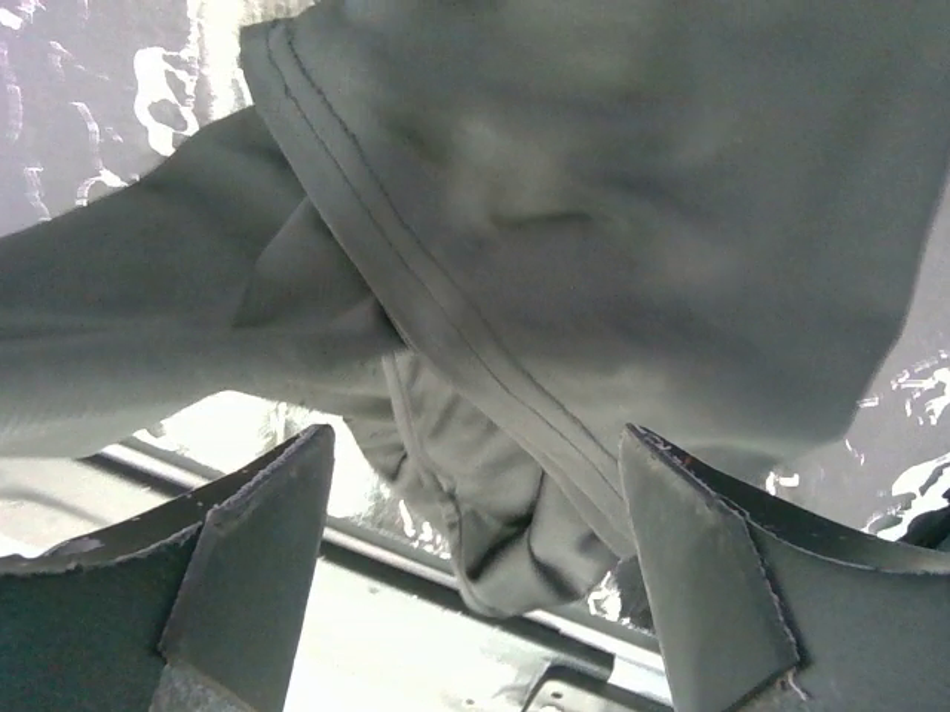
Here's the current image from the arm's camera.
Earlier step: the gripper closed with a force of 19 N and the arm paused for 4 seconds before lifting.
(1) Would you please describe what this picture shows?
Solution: A close-up wrist-camera view shows a crumpled piece of stitched fabric lying on a dark, shiny surface beside a pale metallic-looking edge, with two gripper fingers at the bottom of the frame.
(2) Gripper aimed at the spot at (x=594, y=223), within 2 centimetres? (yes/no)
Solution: no
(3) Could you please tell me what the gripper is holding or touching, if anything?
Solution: Possibly touching the fabric; unclear
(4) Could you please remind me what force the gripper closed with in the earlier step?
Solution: 19 N
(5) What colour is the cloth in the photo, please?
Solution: The cloth is a dark grey-green.
